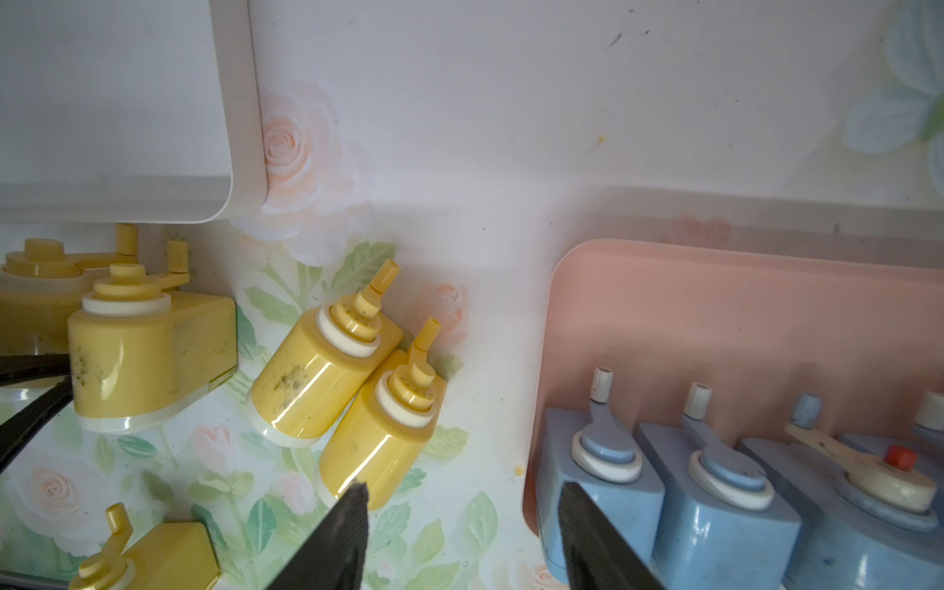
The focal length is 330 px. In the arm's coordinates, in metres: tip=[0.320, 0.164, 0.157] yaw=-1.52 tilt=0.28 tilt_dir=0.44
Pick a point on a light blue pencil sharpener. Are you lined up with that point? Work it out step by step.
Light blue pencil sharpener: pixel (591, 453)
Where the gripper would land: (487, 338)
Error right in the picture ≈ 0.058 m
Error up in the picture ≈ -0.034 m
Picture right, in the arm's axes = (cos(yaw), sin(yaw)) = (cos(-1.52), sin(-1.52)) = (0.051, -0.999)
Picture up, in the arm's axes = (-sin(yaw), cos(yaw)) = (0.999, 0.051)
Move = error right × picture right + error up × picture up = 0.058 × (0.051, -0.999) + (-0.034) × (0.999, 0.051) = (-0.031, -0.060) m
Goal = tip + move = (0.320, 0.164) + (-0.031, -0.060) = (0.289, 0.104) m
Length of the move = √((-0.031)² + (-0.060)²) = 0.068 m
Lined up (within 0.02 m)? 0.068 ≥ 0.02, so no
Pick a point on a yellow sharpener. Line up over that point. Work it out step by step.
Yellow sharpener: pixel (152, 339)
Where the gripper would land: (487, 338)
Error right in the picture ≈ -0.191 m
Error up in the picture ≈ 0.012 m
Picture right, in the arm's axes = (cos(yaw), sin(yaw)) = (cos(-1.52), sin(-1.52)) = (0.051, -0.999)
Picture up, in the arm's axes = (-sin(yaw), cos(yaw)) = (0.999, 0.051)
Move = error right × picture right + error up × picture up = -0.191 × (0.051, -0.999) + 0.012 × (0.999, 0.051) = (0.002, 0.191) m
Goal = tip + move = (0.320, 0.164) + (0.002, 0.191) = (0.322, 0.355) m
Length of the move = √(0.002² + 0.191²) = 0.191 m
Lined up to begin with (within 0.02 m)? 0.191 ≥ 0.02, so no
